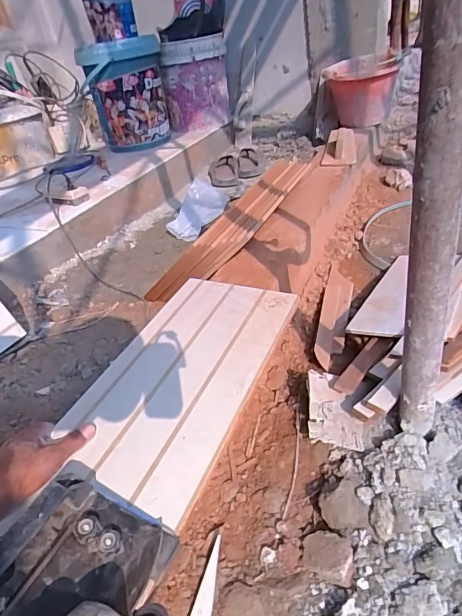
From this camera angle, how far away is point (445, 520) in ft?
1.578

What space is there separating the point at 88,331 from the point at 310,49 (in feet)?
4.875

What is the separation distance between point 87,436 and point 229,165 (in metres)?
1.471

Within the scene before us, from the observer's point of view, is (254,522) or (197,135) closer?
(254,522)

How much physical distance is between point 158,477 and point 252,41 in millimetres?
1797

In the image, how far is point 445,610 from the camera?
42.0 centimetres

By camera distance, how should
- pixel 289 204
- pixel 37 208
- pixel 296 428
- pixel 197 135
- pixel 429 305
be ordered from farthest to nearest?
pixel 197 135, pixel 37 208, pixel 289 204, pixel 296 428, pixel 429 305

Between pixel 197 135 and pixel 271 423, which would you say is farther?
pixel 197 135

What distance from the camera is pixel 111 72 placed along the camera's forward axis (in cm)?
153.8

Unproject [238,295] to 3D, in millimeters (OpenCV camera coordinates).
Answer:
(13, -22, 744)

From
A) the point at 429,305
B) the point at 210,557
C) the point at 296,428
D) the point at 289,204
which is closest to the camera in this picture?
the point at 429,305

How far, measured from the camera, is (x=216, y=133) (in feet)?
6.019

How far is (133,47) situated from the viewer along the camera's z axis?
150.5cm

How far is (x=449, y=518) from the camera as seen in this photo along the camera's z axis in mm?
486

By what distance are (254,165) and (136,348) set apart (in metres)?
1.298

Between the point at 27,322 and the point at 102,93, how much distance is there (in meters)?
1.112

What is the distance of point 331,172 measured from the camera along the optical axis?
4.099 ft

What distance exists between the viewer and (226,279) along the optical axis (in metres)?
0.824

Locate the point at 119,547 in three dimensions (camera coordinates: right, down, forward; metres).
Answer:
(-0.105, 0.227, 0.395)

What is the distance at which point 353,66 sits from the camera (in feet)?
5.215

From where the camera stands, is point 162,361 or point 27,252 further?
point 27,252

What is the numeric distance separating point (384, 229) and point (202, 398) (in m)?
0.855

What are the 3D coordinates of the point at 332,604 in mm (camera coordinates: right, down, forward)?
(106, 309, 435)
